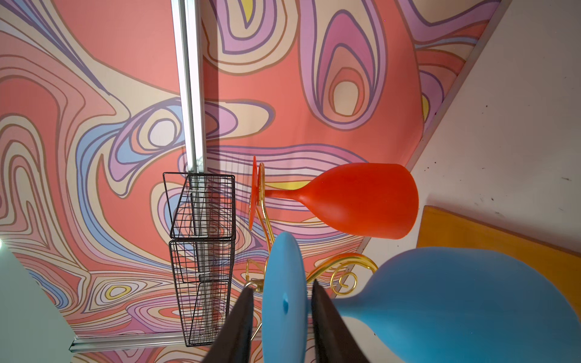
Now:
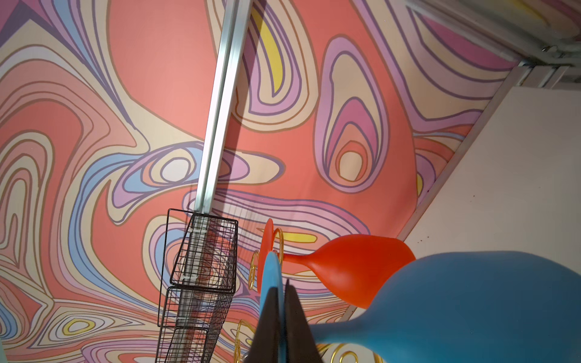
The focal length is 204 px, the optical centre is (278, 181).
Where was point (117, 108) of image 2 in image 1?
[84, 73]
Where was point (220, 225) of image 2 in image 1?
[216, 182]
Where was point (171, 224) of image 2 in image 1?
[172, 190]
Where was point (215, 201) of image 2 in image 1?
[209, 160]
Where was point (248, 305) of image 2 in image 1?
[262, 255]
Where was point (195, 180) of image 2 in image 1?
[184, 140]
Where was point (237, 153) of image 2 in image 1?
[221, 104]
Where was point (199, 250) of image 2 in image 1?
[203, 210]
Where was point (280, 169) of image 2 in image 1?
[269, 114]
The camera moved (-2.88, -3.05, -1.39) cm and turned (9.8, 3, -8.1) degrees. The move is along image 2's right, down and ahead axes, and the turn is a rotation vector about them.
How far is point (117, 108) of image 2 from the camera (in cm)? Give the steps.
In image 1: (84, 73)
Lens distortion: small, but non-square pixels can throw off triangulation
Estimated depth ≈ 34.8 cm
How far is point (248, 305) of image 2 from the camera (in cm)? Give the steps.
In image 1: (262, 255)
Lens distortion: small, but non-square pixels can throw off triangulation
Estimated depth ≈ 60.0 cm
